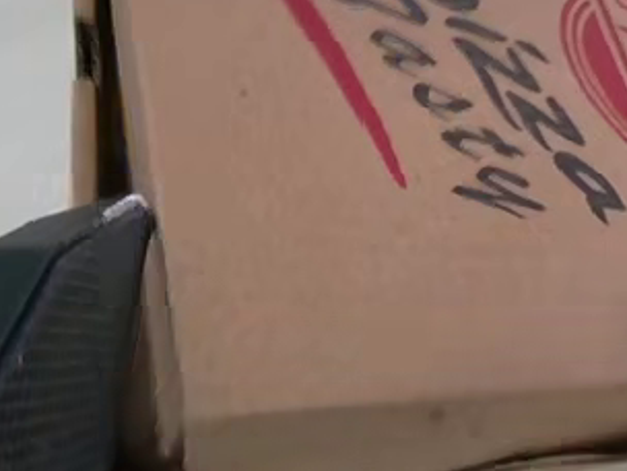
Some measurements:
How much distance separates the camera from point 192,424 in millimeters? Return JSON.
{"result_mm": 97}
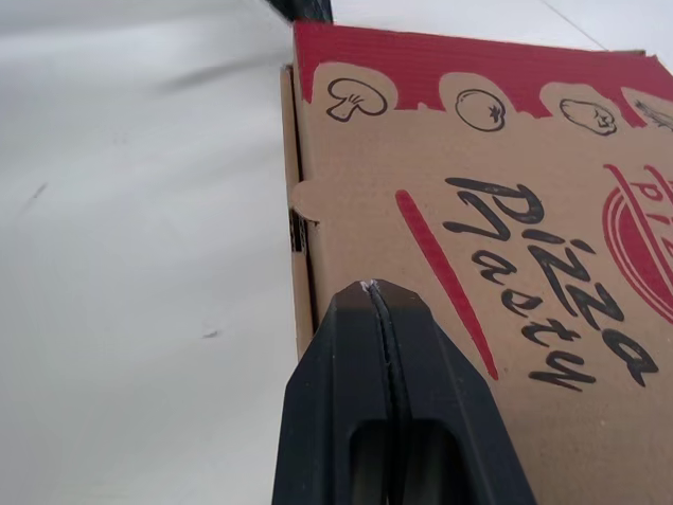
How much distance separates the camera from point 16,202 in millimeters? Return JSON.
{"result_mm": 201}
